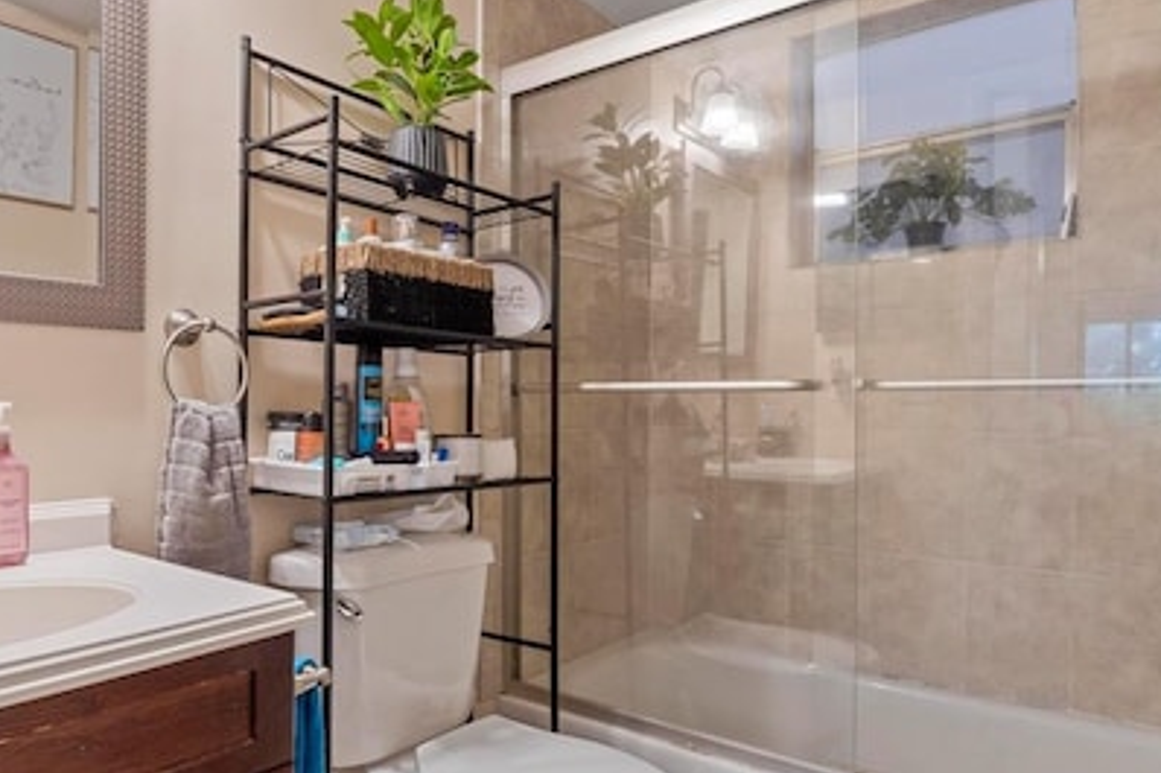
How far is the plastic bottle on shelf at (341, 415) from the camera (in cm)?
149.1
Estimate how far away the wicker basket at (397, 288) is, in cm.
138.4
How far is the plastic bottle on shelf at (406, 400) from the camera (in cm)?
151.3
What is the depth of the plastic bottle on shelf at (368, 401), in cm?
148.0
